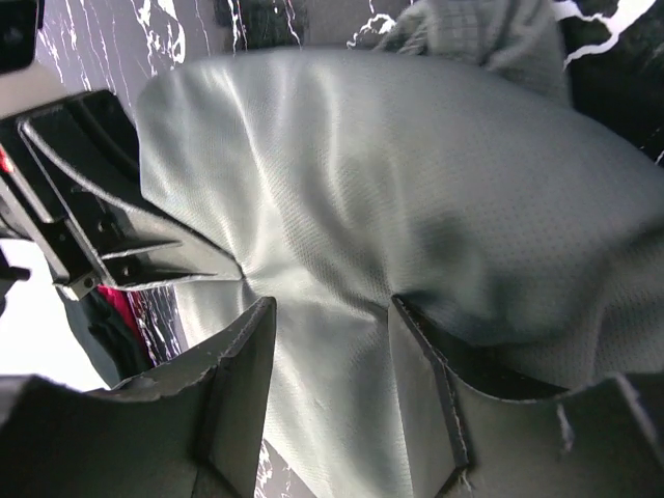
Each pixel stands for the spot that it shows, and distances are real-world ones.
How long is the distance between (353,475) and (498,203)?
5.08 inches

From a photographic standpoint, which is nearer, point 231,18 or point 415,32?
point 415,32

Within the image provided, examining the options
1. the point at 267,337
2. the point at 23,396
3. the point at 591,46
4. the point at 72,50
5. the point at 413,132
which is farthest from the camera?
the point at 72,50

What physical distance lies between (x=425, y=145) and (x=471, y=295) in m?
0.043

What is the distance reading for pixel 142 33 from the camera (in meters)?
0.242

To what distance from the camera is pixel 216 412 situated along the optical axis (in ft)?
0.252

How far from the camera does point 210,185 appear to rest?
0.596 feet

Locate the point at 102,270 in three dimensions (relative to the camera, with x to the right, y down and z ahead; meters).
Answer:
(-0.128, 0.009, 0.221)

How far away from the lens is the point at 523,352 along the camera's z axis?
4.35 inches

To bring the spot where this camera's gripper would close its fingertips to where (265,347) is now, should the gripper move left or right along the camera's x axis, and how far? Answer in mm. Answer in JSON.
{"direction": "left", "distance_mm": 21}

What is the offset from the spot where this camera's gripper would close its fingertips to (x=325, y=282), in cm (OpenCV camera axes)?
(-0.2, -0.8, 0.3)

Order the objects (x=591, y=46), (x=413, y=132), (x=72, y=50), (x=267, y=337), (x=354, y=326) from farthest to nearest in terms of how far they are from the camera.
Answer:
(x=72, y=50)
(x=354, y=326)
(x=267, y=337)
(x=413, y=132)
(x=591, y=46)

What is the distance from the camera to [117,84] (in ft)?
0.991

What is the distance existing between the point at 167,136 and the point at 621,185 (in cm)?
17.7

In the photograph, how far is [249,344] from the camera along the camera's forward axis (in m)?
0.105

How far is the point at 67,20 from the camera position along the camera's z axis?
0.334 m

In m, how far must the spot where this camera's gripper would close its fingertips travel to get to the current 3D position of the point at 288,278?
0.031

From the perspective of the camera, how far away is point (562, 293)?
9.6cm

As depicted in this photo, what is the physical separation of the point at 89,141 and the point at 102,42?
14.5 cm

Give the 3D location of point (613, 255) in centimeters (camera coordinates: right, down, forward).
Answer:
(6.1, 0.1, 8.8)

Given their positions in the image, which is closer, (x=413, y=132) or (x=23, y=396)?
(x=23, y=396)

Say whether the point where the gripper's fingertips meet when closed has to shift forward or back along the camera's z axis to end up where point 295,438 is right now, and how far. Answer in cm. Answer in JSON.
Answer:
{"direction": "forward", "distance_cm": 4.0}

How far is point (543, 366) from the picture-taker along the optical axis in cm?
10.9

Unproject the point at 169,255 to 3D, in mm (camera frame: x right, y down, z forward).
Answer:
(-89, 1, 216)

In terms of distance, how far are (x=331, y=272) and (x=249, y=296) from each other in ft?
0.256

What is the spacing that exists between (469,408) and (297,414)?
13.4 centimetres
